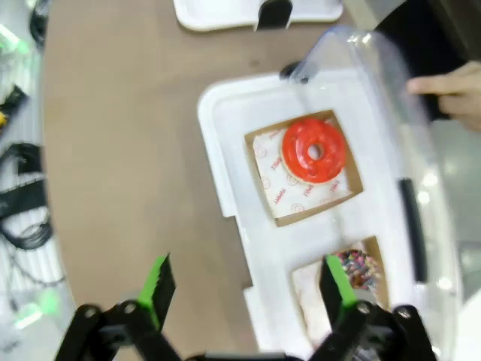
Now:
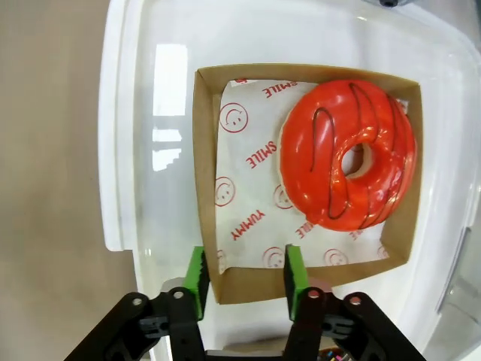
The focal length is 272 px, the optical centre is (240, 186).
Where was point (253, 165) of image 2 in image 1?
[274, 169]
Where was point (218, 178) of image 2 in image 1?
[261, 177]
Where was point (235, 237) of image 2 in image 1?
[276, 203]
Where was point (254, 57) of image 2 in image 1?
[260, 125]
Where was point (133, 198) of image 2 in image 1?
[231, 191]
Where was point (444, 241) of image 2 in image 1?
[392, 182]
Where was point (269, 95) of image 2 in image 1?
[271, 138]
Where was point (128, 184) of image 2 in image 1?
[228, 186]
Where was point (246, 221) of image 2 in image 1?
[279, 194]
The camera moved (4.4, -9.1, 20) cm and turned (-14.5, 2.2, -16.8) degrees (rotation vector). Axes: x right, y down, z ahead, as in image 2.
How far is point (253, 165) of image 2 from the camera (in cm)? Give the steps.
In image 1: (274, 169)
Lens distortion: small
Without the rotation = (274, 169) rotated by (14.5, -2.2, 16.8) degrees = (279, 108)
Disparity in y = 108 - 165 = -57 px
Pixels from centre = 108 - 186 = -78 px
Depth = (focal length · move down - pixels from centre · move ahead) / disparity = (272 · (-9.1) - (-78) · 20) / (-57) = (-2475.2 - (-1560)) / (-57) = -915.2 / (-57) = 16.1 cm
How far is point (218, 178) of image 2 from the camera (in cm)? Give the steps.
In image 1: (261, 177)
Lens distortion: small
Without the rotation = (261, 177) rotated by (14.5, -2.2, 16.8) degrees = (263, 112)
Disparity in y = 112 - 178 = -66 px
Pixels from centre = 112 - 186 = -74 px
Depth = (focal length · move down - pixels from centre · move ahead) / disparity = (272 · (-9.1) - (-74) · 20) / (-66) = (-2475.2 - (-1480)) / (-66) = -995.2 / (-66) = 15.1 cm
